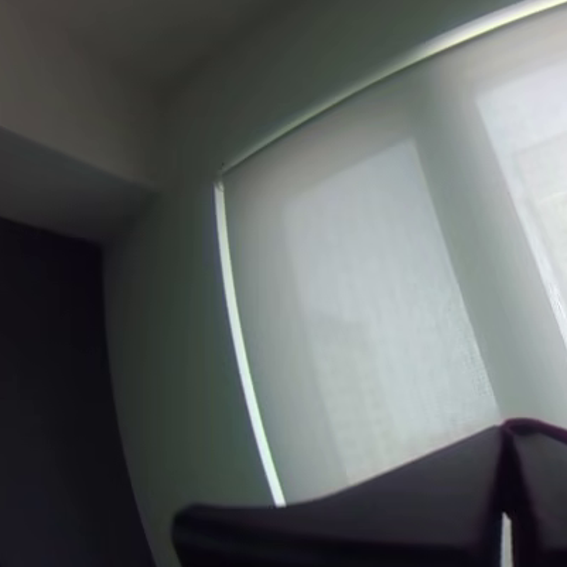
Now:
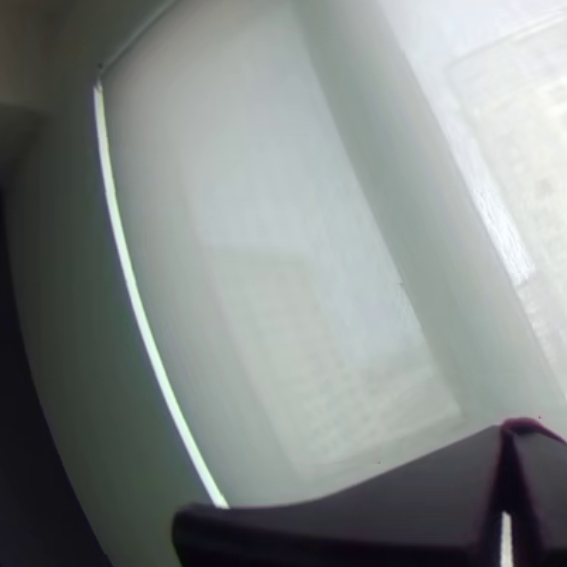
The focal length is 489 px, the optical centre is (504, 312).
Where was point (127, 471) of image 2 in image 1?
hidden
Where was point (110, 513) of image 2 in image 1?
hidden
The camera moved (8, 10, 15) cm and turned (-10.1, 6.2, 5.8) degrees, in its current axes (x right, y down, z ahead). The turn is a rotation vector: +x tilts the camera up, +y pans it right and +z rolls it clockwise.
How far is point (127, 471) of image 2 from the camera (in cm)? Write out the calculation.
Match in image 1: hidden, so can't triangulate
Depth by eye ≈ 75.9 cm
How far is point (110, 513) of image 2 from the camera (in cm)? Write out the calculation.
Match in image 1: hidden, so can't triangulate
Depth by eye ≈ 78.6 cm
